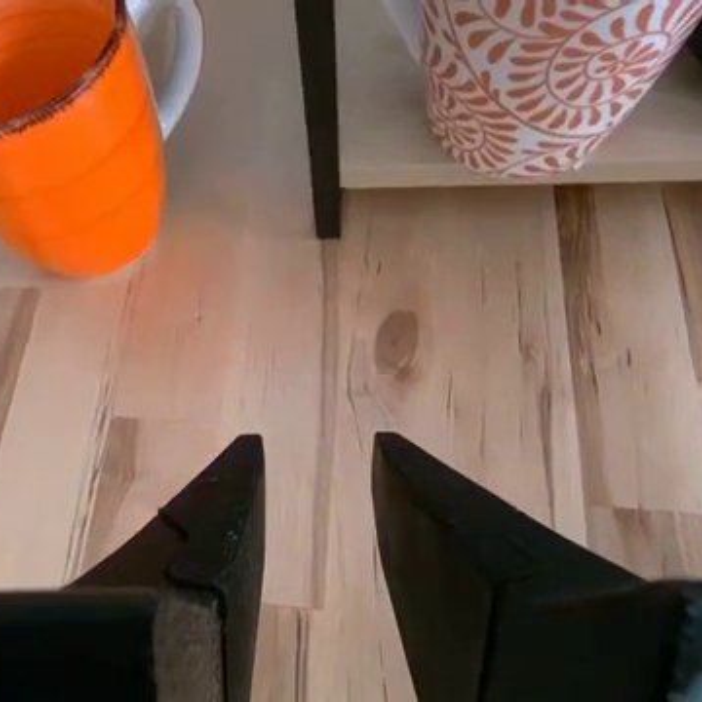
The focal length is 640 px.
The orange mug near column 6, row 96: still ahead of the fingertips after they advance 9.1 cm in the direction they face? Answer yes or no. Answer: Yes.
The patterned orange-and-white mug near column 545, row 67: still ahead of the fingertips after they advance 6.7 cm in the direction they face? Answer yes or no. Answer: Yes.
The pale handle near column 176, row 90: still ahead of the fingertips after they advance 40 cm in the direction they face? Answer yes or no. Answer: No.
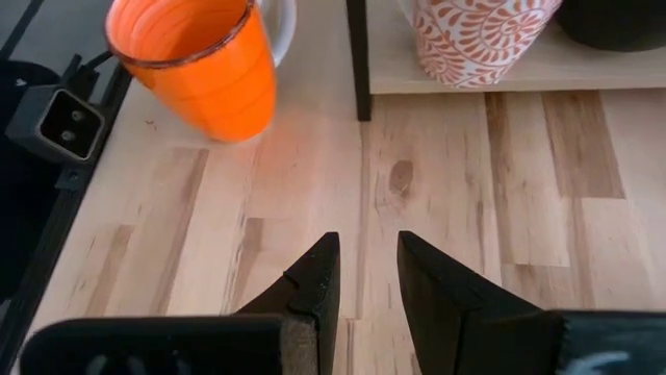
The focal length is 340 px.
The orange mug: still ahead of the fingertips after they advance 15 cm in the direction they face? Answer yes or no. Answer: No.
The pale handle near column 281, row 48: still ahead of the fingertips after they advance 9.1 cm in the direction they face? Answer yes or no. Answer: Yes.
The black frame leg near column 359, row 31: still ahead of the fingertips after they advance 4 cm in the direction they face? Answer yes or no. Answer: Yes.
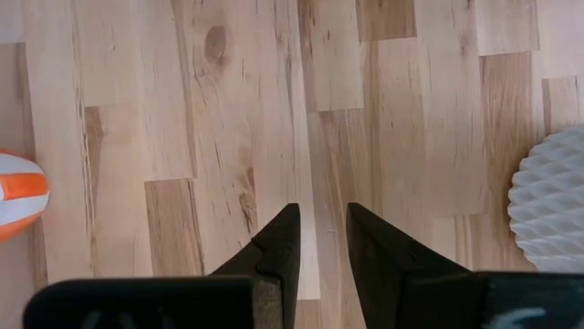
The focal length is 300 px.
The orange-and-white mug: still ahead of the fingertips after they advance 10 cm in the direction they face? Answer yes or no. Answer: No.
